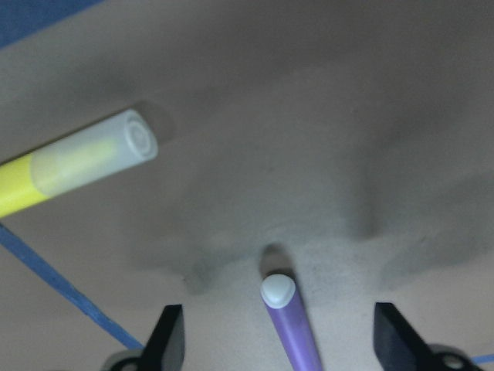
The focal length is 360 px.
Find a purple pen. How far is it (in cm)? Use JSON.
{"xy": [280, 294], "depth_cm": 15.0}
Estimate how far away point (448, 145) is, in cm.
11.5
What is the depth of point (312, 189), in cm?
12.7
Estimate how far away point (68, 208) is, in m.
0.133
